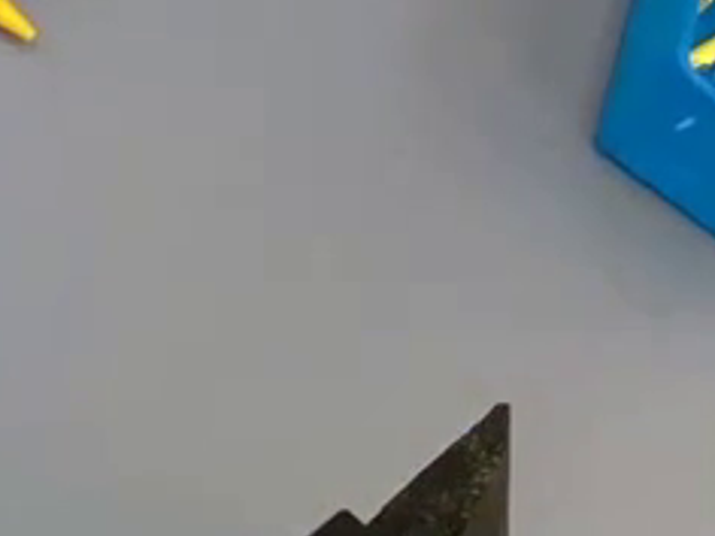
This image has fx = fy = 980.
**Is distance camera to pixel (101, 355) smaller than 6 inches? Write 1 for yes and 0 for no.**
0

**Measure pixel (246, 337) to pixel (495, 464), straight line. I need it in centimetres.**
16.1 centimetres

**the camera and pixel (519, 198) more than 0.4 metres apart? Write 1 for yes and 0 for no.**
0

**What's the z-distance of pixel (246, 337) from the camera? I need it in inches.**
9.5 inches

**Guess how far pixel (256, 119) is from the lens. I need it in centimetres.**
26.4 centimetres

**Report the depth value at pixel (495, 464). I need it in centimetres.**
8.3 centimetres

